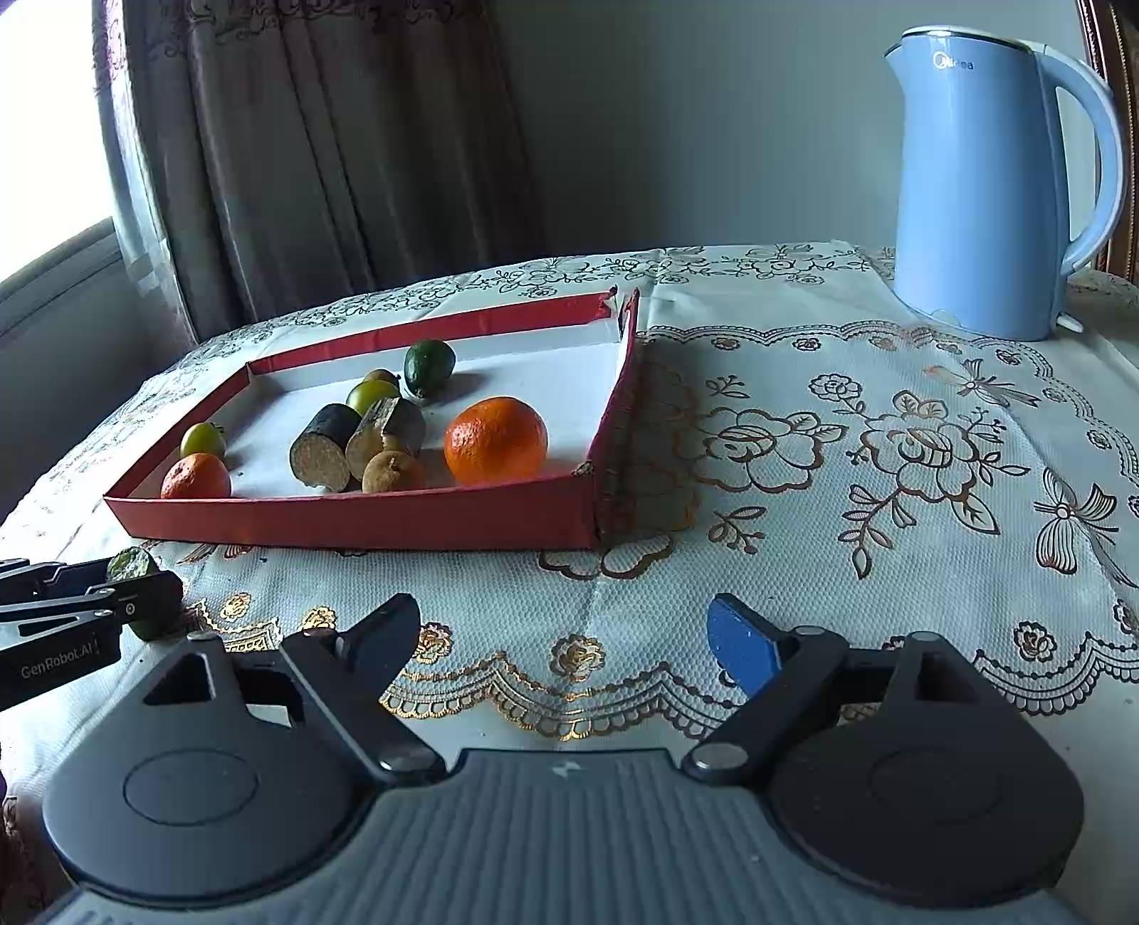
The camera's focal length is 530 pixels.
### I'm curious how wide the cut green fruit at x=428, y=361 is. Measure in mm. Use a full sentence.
The true width of the cut green fruit at x=428, y=361 is 30 millimetres.

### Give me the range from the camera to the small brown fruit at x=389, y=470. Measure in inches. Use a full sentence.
The estimated depth of the small brown fruit at x=389, y=470 from the camera is 8.6 inches.

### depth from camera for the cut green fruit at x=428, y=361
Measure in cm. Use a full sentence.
The distance between the lens and the cut green fruit at x=428, y=361 is 31.0 centimetres.

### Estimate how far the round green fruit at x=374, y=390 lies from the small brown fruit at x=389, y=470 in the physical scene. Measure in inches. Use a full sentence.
The round green fruit at x=374, y=390 lies at a distance from the small brown fruit at x=389, y=470 of about 3.2 inches.

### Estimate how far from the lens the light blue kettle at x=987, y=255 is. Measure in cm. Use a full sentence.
The light blue kettle at x=987, y=255 appears at a camera distance of 25.8 centimetres.

